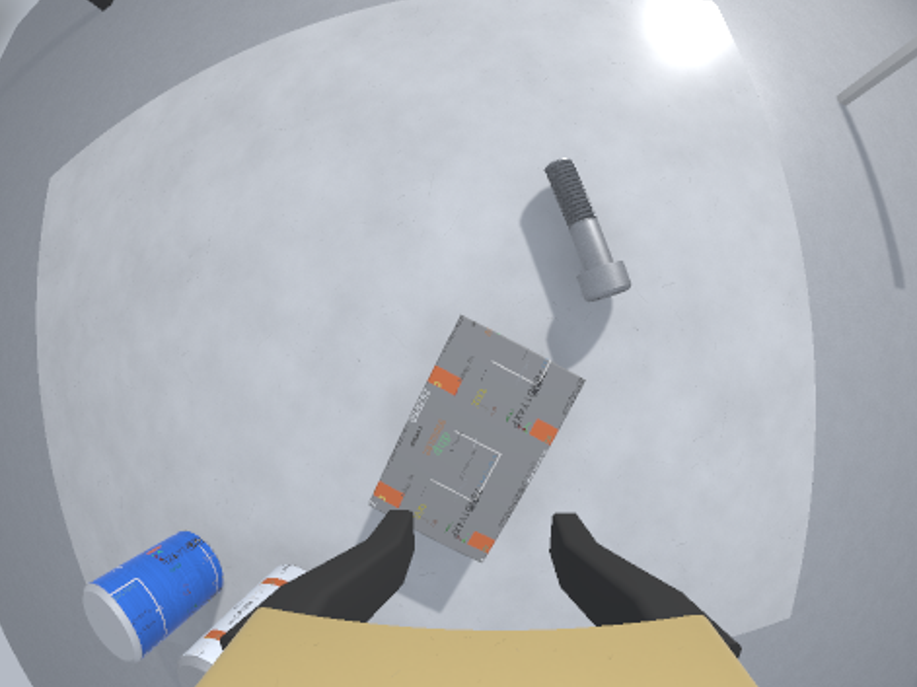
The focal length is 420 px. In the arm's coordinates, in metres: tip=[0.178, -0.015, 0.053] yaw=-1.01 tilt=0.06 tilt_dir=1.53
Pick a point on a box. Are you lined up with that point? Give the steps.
Box: at (476, 438)
Where the gripper would land: (491, 470)
Error right in the image ≈ -0.009 m
Error up in the image ≈ 0.018 m
Image right, in the arm's axes = (cos(yaw), sin(yaw)) = (cos(-1.01), sin(-1.01)) = (0.532, -0.847)
Image up, in the arm's axes = (-sin(yaw), cos(yaw)) = (0.847, 0.532)
Move = error right × image right + error up × image up = -0.009 × (0.532, -0.847) + 0.018 × (0.847, 0.532) = (0.010, 0.017) m
Goal = tip + move = (0.178, -0.015) + (0.010, 0.017) = (0.188, 0.002) m
Length of the move = √(0.010² + 0.017²) = 0.01972 m
Lined up (within 0.02 m)? 0.01972 < 0.02, so yes
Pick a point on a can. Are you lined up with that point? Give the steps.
Can: at (152, 594)
Where the gripper would land: (491, 470)
Error right in the image ≈ -0.236 m
Error up in the image ≈ -0.098 m
Image right, in the arm's axes = (cos(yaw), sin(yaw)) = (cos(-1.01), sin(-1.01)) = (0.532, -0.847)
Image up, in the arm's axes = (-sin(yaw), cos(yaw)) = (0.847, 0.532)
Move = error right × image right + error up × image up = -0.236 × (0.532, -0.847) + (-0.098) × (0.847, 0.532) = (-0.209, 0.148) m
Goal = tip + move = (0.178, -0.015) + (-0.209, 0.148) = (-0.031, 0.133) m
Length of the move = √((-0.209)² + 0.148²) = 0.256 m
Lined up (within 0.02 m)? 0.256 ≥ 0.02, so no
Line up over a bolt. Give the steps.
Bolt: at (586, 234)
Where the gripper would land: (491, 470)
Error right in the image ≈ 0.054 m
Error up in the image ≈ 0.139 m
Image right, in the arm's axes = (cos(yaw), sin(yaw)) = (cos(-1.01), sin(-1.01)) = (0.532, -0.847)
Image up, in the arm's axes = (-sin(yaw), cos(yaw)) = (0.847, 0.532)
Move = error right × image right + error up × image up = 0.054 × (0.532, -0.847) + 0.139 × (0.847, 0.532) = (0.146, 0.028) m
Goal = tip + move = (0.178, -0.015) + (0.146, 0.028) = (0.324, 0.013) m
Length of the move = √(0.146² + 0.028²) = 0.149 m
Lined up before moving (within 0.02 m)? 0.149 ≥ 0.02, so no
